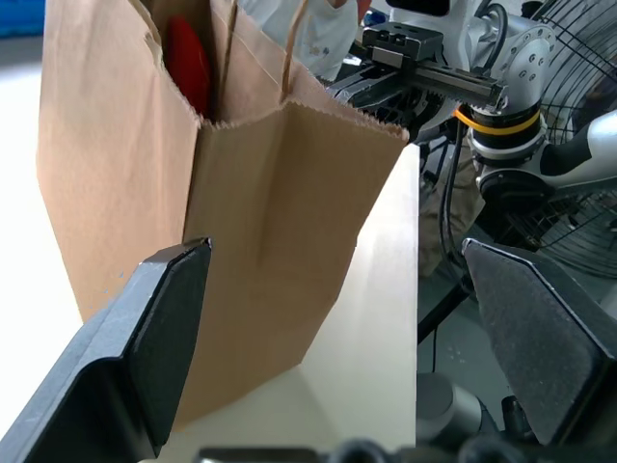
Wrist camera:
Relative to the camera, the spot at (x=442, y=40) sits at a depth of 220 mm.
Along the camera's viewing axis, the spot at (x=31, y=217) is 232 mm out.
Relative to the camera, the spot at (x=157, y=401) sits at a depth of 68 mm.
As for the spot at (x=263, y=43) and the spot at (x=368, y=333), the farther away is the spot at (x=368, y=333).
